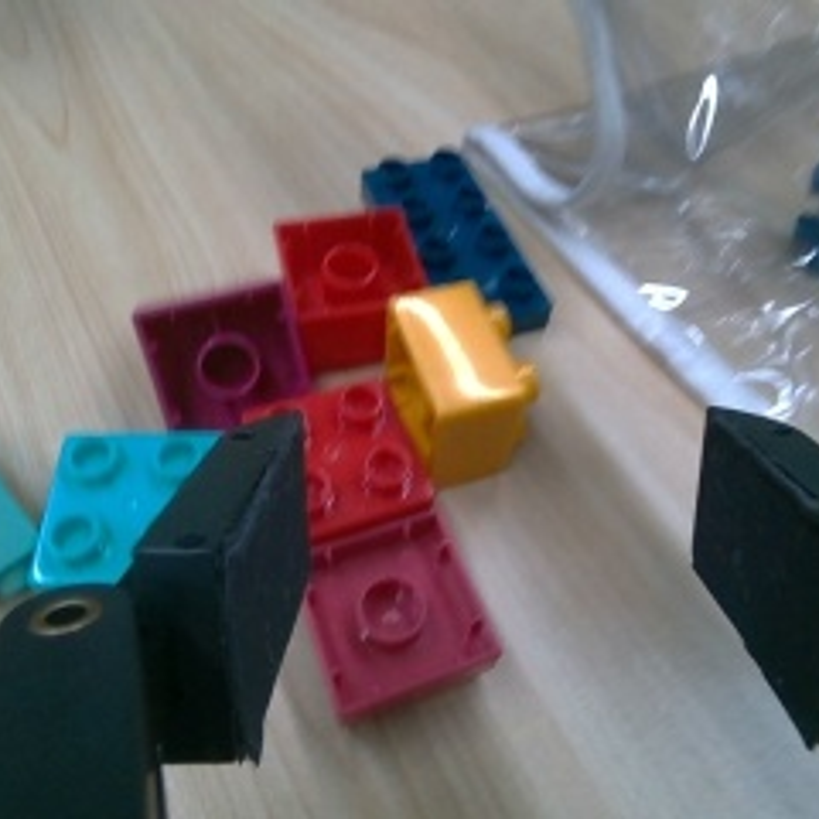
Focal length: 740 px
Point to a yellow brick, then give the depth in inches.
(462, 380), 5.8 inches
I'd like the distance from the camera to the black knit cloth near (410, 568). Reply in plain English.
I don't see any black knit cloth in this image.
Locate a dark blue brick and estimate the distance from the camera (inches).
(462, 230), 7.9 inches
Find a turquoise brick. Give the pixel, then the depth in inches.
(107, 503), 5.5 inches
